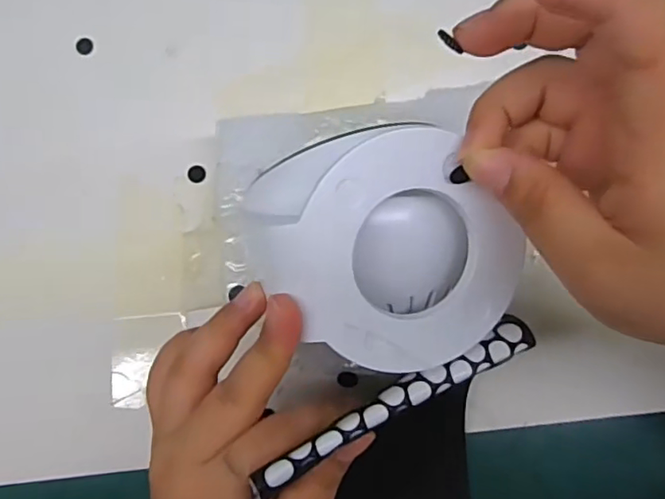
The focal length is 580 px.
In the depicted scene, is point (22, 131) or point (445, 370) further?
point (22, 131)

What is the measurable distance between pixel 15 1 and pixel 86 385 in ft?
0.776

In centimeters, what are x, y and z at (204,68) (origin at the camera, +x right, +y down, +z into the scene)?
(-7.7, -10.9, 35.2)

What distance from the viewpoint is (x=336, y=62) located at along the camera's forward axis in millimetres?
340

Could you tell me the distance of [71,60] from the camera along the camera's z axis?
35.4cm

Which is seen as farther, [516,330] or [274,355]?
[516,330]

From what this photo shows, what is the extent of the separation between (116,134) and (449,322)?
242 mm

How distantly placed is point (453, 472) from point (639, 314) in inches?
6.15

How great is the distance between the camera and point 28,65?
35.4cm

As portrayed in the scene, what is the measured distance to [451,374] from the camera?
21.6 cm

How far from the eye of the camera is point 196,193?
33.3 centimetres

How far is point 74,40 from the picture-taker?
35.4 cm

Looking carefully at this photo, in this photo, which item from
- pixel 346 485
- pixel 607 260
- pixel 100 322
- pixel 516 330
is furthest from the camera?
pixel 100 322

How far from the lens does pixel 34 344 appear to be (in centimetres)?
33.5

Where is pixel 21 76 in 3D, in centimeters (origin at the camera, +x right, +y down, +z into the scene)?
(-18.9, -10.5, 35.4)

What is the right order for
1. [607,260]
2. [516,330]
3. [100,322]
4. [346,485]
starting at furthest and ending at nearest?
[100,322] > [346,485] > [516,330] > [607,260]

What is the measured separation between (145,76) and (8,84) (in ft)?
0.274

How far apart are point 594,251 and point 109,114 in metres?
0.292

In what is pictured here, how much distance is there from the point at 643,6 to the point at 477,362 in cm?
13.1

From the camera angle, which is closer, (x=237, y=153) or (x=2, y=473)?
(x=237, y=153)

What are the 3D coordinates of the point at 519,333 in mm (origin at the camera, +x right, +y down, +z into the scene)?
(75, 34, 231)

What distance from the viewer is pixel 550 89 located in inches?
7.39

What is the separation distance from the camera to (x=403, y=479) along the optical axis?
0.289m
